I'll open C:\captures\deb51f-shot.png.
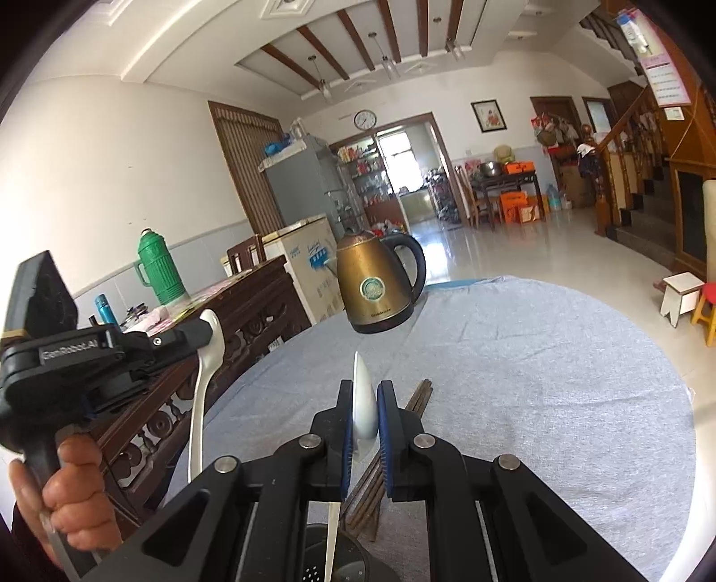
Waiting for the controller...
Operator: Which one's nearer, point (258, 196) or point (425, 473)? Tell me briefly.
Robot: Pretty sure it's point (425, 473).
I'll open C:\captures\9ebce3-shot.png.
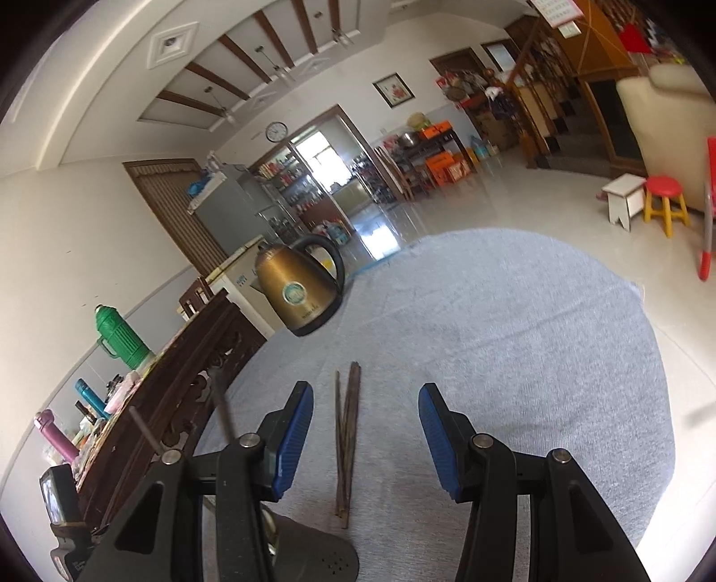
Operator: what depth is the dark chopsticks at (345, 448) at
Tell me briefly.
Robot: 0.3 m, roughly.
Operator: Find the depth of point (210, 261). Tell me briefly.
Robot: Maybe 2.5 m.
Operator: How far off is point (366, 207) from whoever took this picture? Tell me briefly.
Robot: About 4.6 m.
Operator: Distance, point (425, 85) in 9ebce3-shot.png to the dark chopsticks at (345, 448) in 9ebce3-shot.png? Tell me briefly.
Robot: Close to 5.1 m.
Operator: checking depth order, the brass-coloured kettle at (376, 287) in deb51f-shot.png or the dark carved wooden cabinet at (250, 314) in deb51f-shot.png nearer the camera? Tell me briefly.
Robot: The brass-coloured kettle, it seems.
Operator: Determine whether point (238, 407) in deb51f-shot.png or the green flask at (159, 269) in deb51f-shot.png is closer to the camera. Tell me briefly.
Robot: Going with point (238, 407) in deb51f-shot.png.
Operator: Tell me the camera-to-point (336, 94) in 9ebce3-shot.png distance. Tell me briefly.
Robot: The camera is 3.4 m from point (336, 94) in 9ebce3-shot.png.
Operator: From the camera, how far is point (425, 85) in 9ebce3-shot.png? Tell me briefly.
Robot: It's about 3.3 m away.
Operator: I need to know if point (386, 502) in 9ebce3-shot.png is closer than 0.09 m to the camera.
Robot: No.
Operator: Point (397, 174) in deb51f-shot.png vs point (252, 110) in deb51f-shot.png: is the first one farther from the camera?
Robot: Yes.
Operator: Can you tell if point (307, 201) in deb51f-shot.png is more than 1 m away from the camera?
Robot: Yes.
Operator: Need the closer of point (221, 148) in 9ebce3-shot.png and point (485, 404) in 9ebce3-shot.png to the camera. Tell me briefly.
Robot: Point (485, 404) in 9ebce3-shot.png is closest.
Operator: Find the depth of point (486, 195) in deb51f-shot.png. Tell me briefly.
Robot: It's 3.3 m away.
